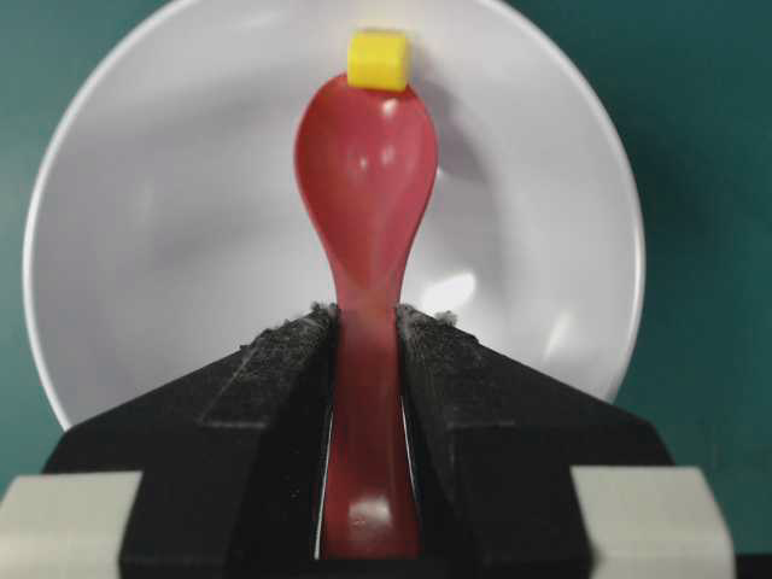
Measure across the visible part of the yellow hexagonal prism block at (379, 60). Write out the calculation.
True span ≈ 1.5 cm
Edges: (348, 60), (408, 60)
Span in pixels = 408 - 348 = 60 px
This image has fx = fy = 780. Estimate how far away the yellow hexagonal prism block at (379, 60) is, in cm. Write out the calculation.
Distance = focal length * true span / span in pixels = 780 * 1.5 / 60 = 19.5 cm
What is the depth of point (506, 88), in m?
0.20
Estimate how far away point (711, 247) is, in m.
0.25
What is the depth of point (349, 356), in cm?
16.0
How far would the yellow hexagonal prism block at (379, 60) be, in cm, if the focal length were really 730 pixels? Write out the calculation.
Distance = focal length * true span / span in pixels = 730 * 1.5 / 60 = 18.2 cm
